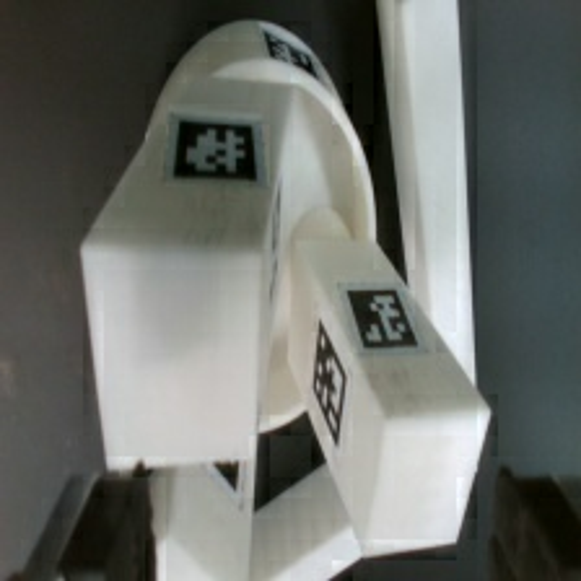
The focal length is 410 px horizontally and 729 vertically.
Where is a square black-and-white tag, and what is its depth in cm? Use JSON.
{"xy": [198, 149], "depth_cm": 10.5}
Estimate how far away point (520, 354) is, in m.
0.265
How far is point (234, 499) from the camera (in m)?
0.147
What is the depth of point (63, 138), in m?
0.167
